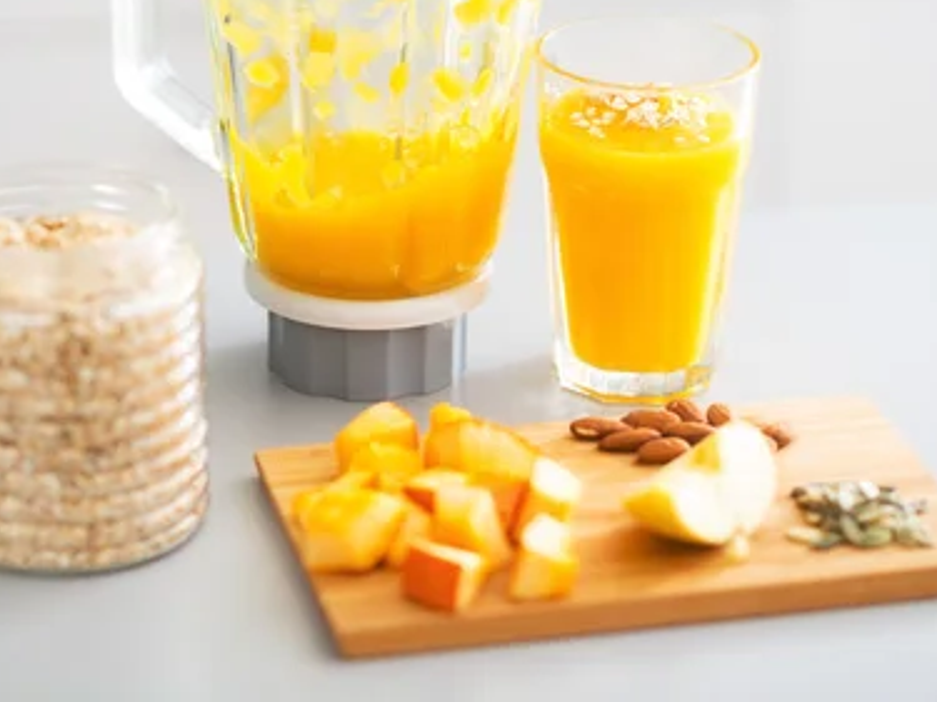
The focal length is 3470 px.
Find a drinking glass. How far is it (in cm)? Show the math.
Location: (643, 198)
Edge pixels: (633, 398), (653, 18)
Apparent size = √((653 − 633)² + (398 − 18)²) = 381 px
True size ≈ 15.1 cm
Distance from the camera = focal length × true size / apparent size = 3470 × 15.1 / 381 = 137.5 cm
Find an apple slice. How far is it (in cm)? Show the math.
Location: (710, 490)
Edge pixels: (643, 525), (773, 455)
Apparent size = √((773 − 643)² + (525 − 455)²) = 148 px
True size ≈ 5.3 cm
Distance from the camera = focal length × true size / apparent size = 3470 × 5.3 / 148 = 124.3 cm
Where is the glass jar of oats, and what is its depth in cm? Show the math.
Location: (61, 368)
Edge pixels: (51, 168), (76, 568)
Apparent size = √((76 − 51)² + (568 − 168)²) = 401 px
True size ≈ 14.0 cm
Distance from the camera = focal length × true size / apparent size = 3470 × 14.0 / 401 = 121.1 cm
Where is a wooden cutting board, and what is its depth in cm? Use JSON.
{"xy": [665, 568], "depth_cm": 122.0}
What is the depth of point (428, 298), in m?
1.373
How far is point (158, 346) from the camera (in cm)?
120.9
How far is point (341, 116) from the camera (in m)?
1.355
